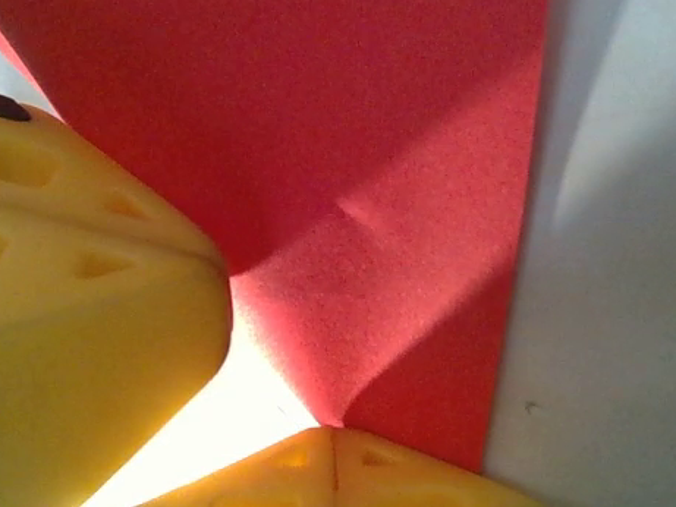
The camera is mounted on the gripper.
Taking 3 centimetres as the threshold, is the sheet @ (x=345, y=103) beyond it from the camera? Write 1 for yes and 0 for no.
1
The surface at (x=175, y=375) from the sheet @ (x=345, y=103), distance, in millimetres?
~37 millimetres.
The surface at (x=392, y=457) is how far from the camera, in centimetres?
~8.0 centimetres.
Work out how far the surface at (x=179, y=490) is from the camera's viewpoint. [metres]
~0.071 metres.
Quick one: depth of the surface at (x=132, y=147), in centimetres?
~7.9 centimetres.
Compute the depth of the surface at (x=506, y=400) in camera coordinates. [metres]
~0.069 metres.
